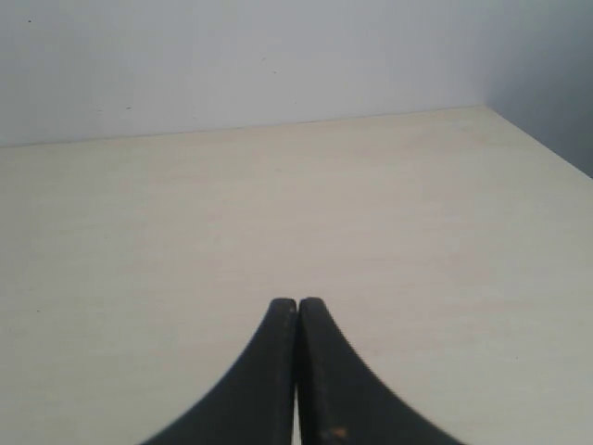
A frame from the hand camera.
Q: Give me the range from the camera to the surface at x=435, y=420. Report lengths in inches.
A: Close to 11.2 in.
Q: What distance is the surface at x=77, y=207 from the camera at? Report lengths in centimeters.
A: Its depth is about 50.3 cm.
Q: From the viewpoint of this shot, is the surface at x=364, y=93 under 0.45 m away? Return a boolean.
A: false
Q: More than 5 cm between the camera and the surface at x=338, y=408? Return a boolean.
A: true
